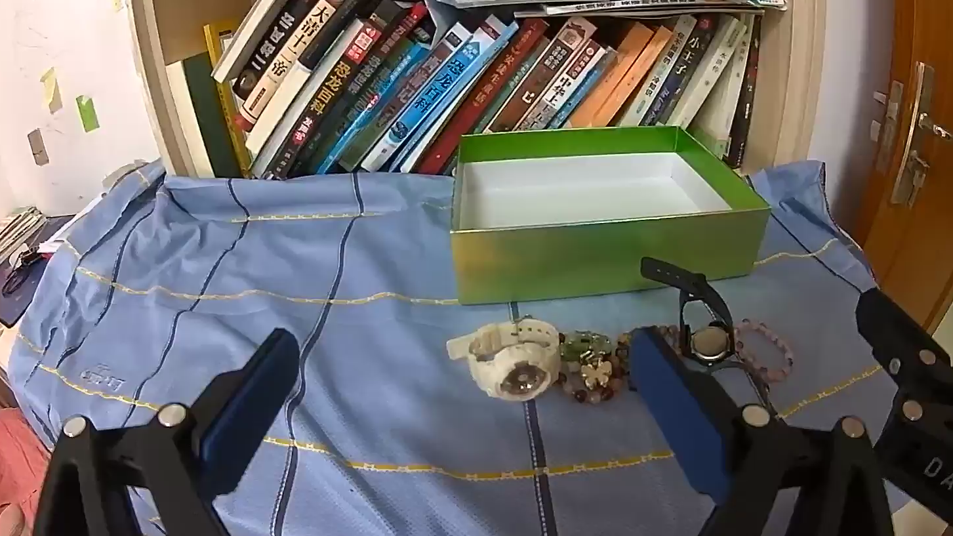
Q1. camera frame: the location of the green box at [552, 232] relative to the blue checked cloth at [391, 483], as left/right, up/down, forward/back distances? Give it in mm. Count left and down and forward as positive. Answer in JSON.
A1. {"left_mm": -106, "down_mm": -143, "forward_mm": 93}

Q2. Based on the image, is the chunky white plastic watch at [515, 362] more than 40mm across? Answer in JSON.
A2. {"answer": true}

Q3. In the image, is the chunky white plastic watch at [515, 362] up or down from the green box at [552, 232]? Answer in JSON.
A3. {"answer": "down"}

